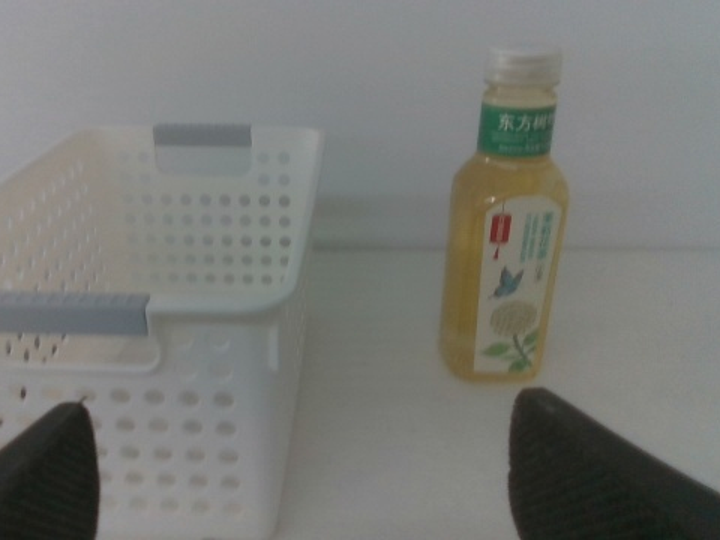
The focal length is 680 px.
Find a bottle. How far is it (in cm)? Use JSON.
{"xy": [510, 188], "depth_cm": 37.0}
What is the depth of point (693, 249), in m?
0.602
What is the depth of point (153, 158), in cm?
51.6
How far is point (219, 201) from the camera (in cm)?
52.1
